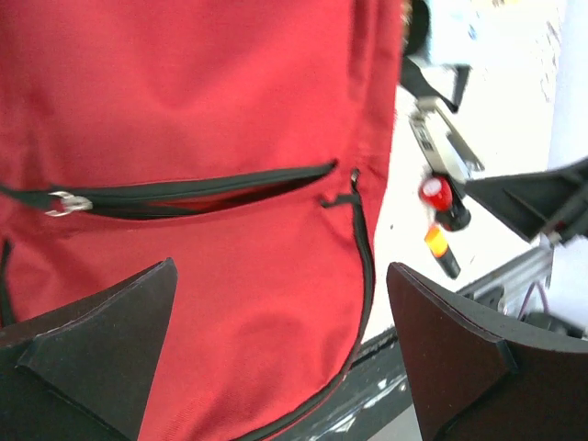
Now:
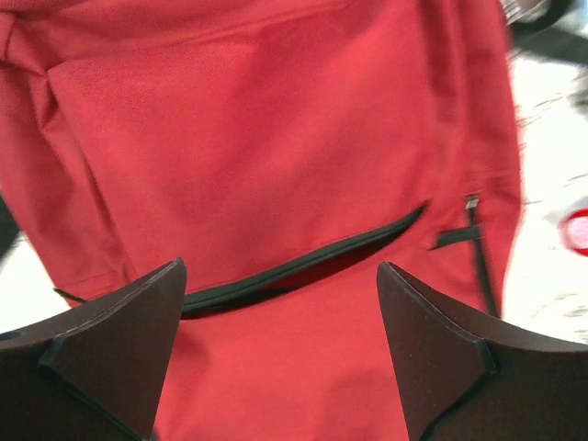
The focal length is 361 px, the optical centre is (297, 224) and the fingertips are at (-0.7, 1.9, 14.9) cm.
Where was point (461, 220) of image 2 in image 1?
[347, 187]
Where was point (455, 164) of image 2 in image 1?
[350, 137]
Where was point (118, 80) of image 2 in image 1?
out of view
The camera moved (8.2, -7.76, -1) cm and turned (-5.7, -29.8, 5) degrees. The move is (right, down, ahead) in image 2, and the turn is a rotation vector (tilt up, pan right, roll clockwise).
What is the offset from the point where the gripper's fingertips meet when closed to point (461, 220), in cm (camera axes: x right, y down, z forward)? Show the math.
In image 1: (347, 187)
Lens distortion: small
Corrected for the turn = (347, 187) rotated by (5.7, 29.8, -5) degrees = (572, 120)
Shift in x = 572 - 461 = 111 px
Pixels from centre = 572 - 297 = 275 px
Depth = (focal length · move right - pixels from centre · move ahead) / shift = (361 · 8.2 - 275 · (-1)) / 111 = (2960.2 - (-275)) / 111 = 3235.2 / 111 = 29.1 cm
Right of the camera = (x - centre x) · depth / focal length = (461 - 297) · 29.1 / 361 = 13.2 cm
Down from the camera = (y - centre y) · depth / focal length = (220 - 224) · 29.1 / 361 = -0.3 cm
Offset = (right, down, depth) - fingertips = (13.2, -0.3, 29.1) - (-0.7, 1.9, 14.9) = (13.9, -2.2, 14.2) cm
If I closed now, would that point be between the fingertips? no
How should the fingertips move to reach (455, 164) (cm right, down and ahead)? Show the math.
In image 1: (350, 137)
Lens distortion: small
Corrected for the turn = (350, 137) rotated by (5.7, 29.8, -5) degrees = (574, 54)
Shift in x = 574 - 455 = 119 px
Pixels from centre = 574 - 297 = 277 px
Depth = (focal length · move right - pixels from centre · move ahead) / shift = (361 · 8.2 - 277 · (-1)) / 119 = (2960.2 - (-277)) / 119 = 3237.2 / 119 = 27.2 cm
Right of the camera = (x - centre x) · depth / focal length = (455 - 297) · 27.2 / 361 = 11.9 cm
Down from the camera = (y - centre y) · depth / focal length = (164 - 224) · 27.2 / 361 = -4.5 cm
Offset = (right, down, depth) - fingertips = (11.9, -4.5, 27.2) - (-0.7, 1.9, 14.9) = (12.6, -6.4, 12.3) cm
If I closed now, would that point be between the fingertips? no
